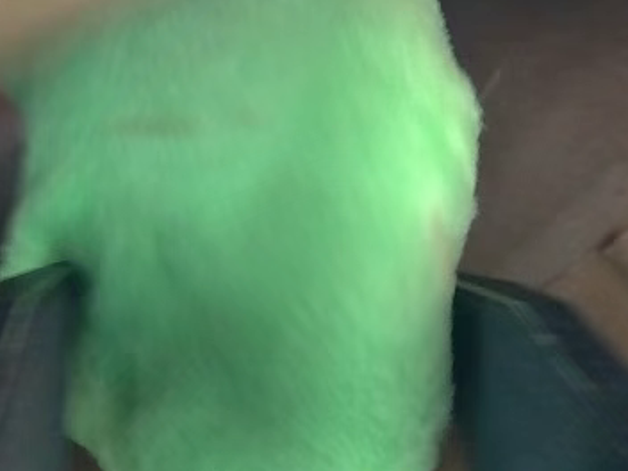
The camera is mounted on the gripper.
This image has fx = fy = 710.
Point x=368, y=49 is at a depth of 0.085 m.
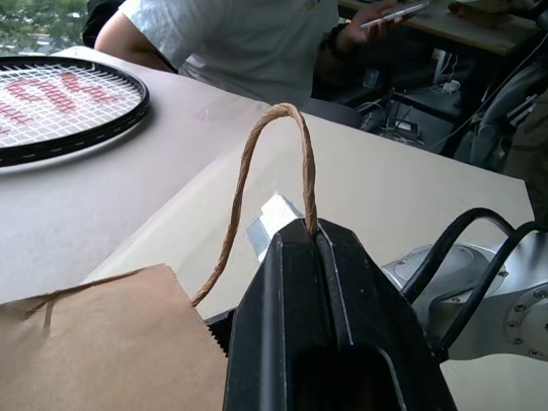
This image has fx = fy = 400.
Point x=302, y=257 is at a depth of 0.076 m.
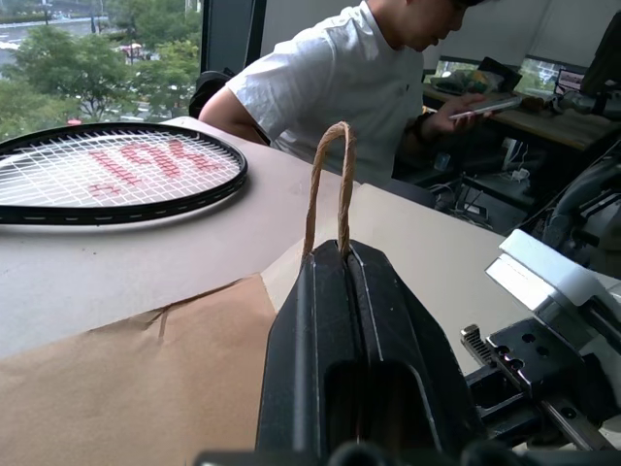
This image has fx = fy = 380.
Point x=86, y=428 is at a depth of 0.217 m.
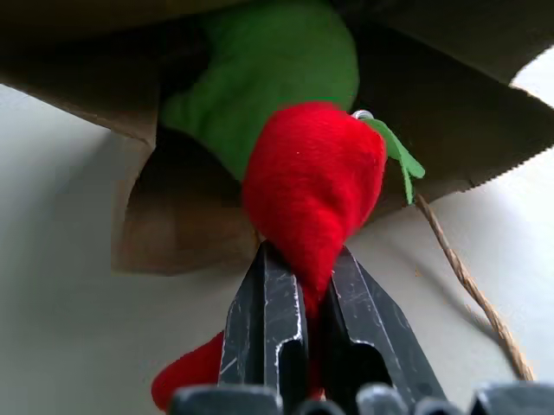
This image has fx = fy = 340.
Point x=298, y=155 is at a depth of 0.073 m.
